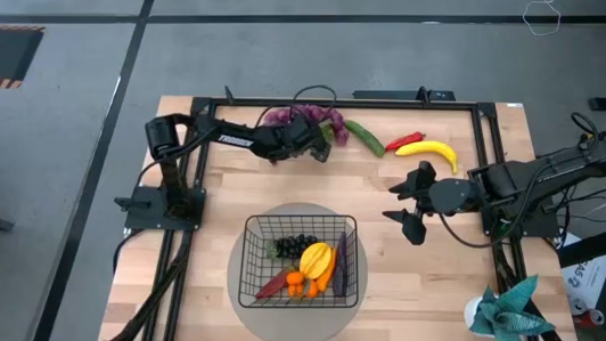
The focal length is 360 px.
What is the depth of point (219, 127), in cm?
75.8
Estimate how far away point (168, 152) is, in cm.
70.0
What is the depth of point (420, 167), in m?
0.803
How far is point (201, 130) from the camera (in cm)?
73.0
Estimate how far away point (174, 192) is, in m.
0.892
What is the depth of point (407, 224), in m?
0.725
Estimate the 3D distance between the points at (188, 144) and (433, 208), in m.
0.506
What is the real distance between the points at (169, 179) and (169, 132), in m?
0.166
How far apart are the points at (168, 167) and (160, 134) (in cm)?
10.9
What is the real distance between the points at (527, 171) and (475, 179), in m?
0.094
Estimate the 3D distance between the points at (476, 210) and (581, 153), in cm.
21.2
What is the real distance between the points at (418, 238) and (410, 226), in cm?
3.3
